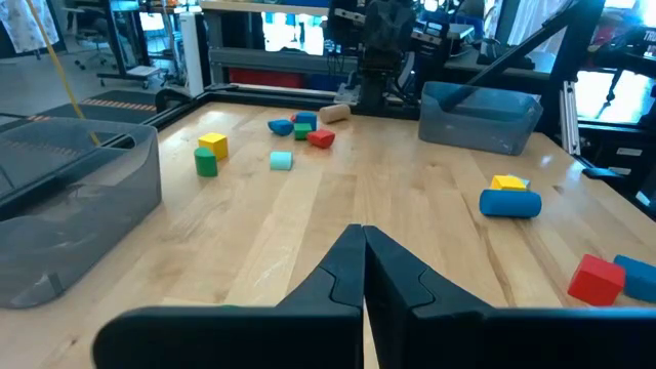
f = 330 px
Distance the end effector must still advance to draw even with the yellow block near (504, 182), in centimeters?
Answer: The yellow block near (504, 182): 27.9 centimeters.
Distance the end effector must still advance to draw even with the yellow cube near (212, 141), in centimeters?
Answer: The yellow cube near (212, 141): 34.6 centimeters.
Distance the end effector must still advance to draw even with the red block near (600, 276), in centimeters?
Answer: The red block near (600, 276): 13.1 centimeters.
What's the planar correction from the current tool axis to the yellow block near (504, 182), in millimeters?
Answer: In the end effector's frame, pointing the fingers straight at the yellow block near (504, 182) calls for a shift of 198 millimeters to the right and 74 millimeters down.
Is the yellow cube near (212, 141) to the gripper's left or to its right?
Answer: Left.
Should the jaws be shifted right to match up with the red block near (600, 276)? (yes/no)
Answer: yes
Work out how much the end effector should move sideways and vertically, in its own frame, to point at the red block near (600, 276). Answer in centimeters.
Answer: The alignment correction needed for the red block near (600, 276) in the gripper frame is 20.9 centimeters to the right and 10.3 centimeters down.
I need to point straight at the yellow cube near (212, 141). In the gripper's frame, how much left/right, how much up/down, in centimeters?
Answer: In the end effector's frame, pointing the fingers straight at the yellow cube near (212, 141) calls for a shift of 17.1 centimeters to the left and 3.9 centimeters down.
